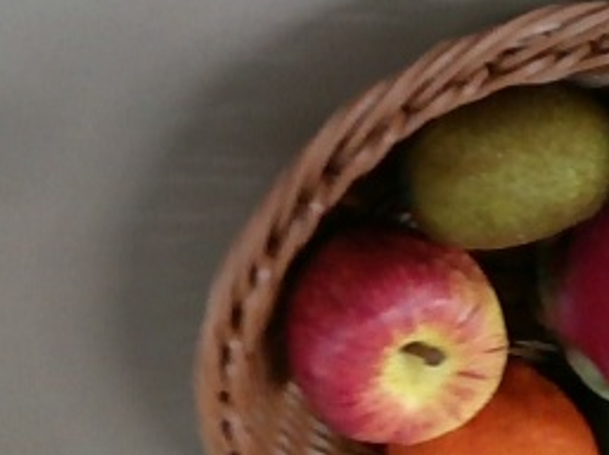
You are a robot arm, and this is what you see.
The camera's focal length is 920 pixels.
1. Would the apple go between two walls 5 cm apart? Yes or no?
No.
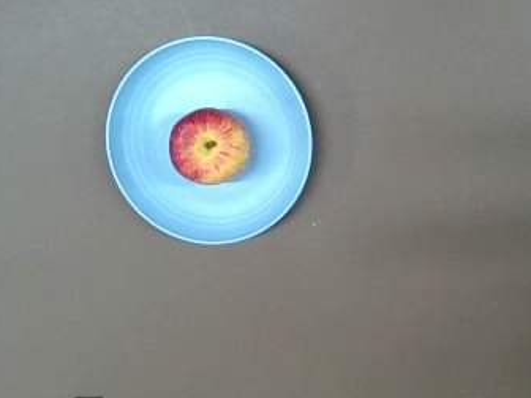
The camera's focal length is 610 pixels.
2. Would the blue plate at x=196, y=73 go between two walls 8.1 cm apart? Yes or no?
No.
